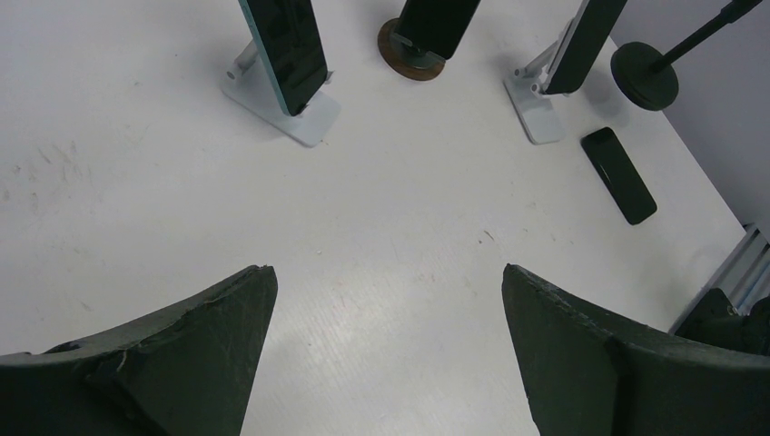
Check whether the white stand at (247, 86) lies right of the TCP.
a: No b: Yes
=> a
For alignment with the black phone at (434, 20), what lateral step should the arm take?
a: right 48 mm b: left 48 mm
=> a
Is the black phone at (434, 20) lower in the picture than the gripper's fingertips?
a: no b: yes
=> a
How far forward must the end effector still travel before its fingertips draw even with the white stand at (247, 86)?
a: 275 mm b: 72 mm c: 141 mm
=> a
